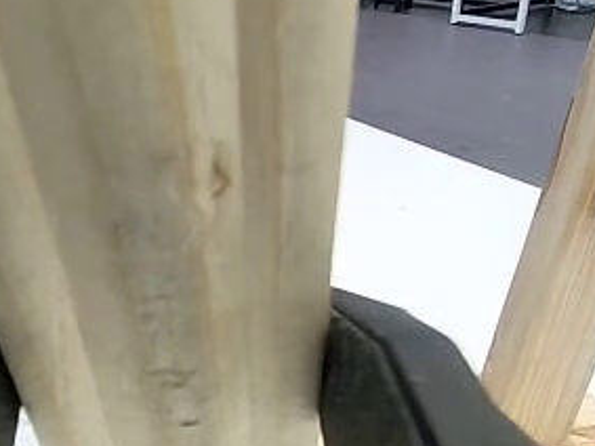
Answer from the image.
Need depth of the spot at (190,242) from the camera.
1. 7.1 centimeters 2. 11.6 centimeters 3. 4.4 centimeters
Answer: 1
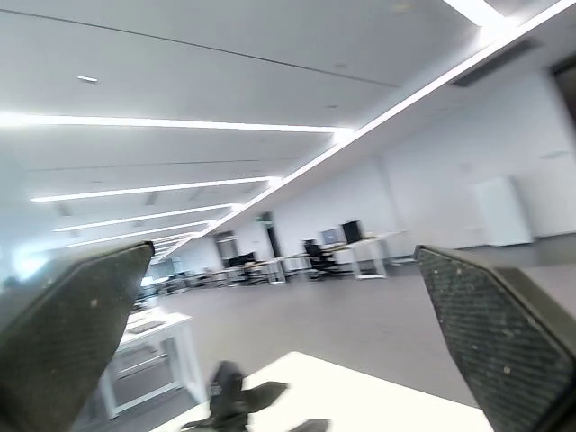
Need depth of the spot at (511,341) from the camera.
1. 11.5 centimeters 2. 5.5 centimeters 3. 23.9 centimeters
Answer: 2
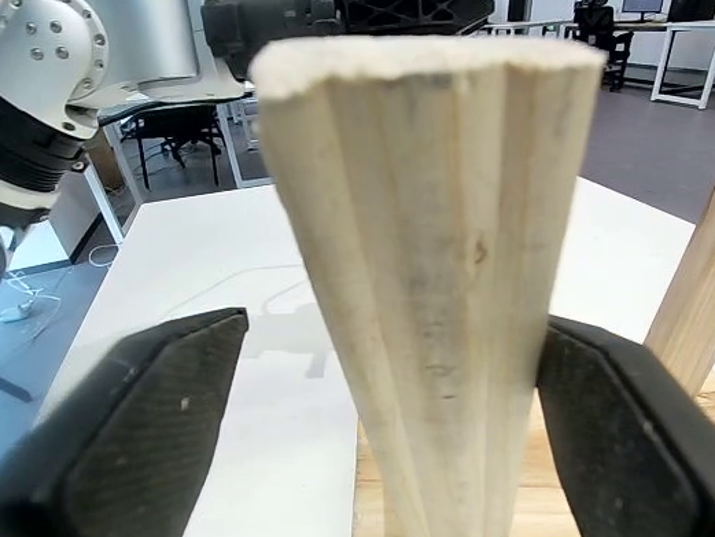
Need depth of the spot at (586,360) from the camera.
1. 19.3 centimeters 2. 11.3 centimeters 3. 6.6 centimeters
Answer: 3
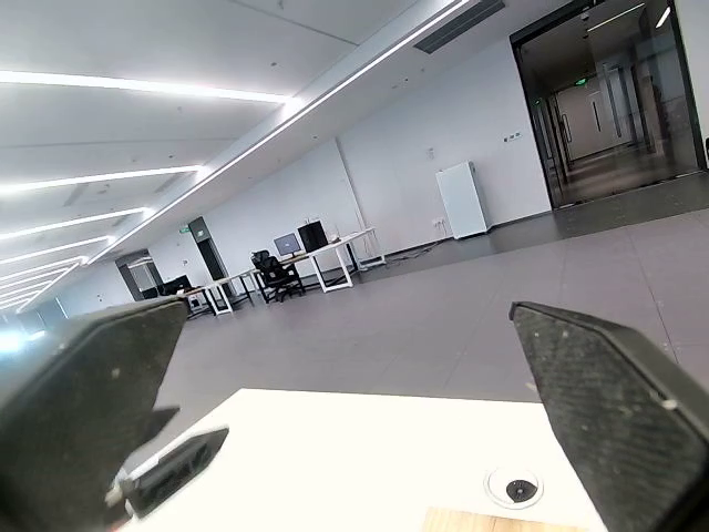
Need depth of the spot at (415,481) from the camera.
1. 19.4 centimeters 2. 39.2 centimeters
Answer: 2
